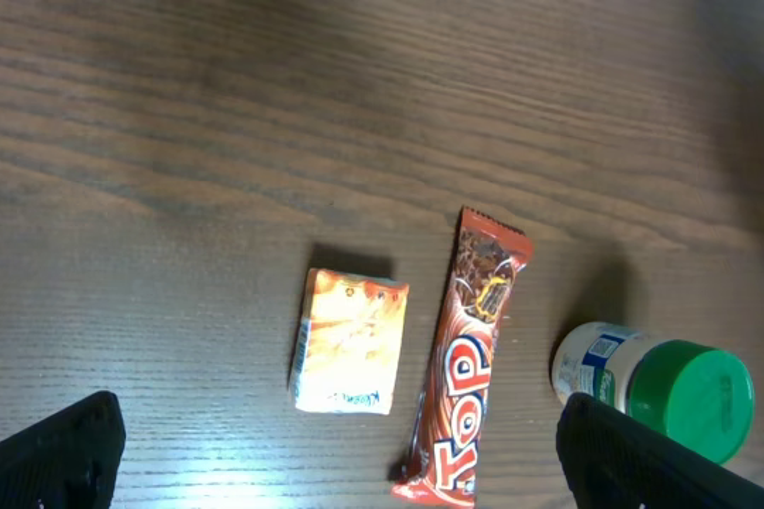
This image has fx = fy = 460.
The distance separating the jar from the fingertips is 0.225m.
